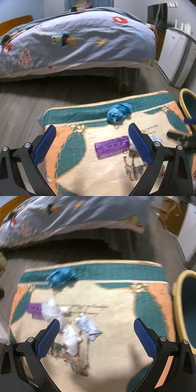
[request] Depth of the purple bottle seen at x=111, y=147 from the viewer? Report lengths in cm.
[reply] 19.1
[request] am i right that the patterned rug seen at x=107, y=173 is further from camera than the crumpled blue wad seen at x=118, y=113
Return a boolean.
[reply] False
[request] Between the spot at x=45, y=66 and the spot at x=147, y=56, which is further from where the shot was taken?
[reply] spot at x=45, y=66
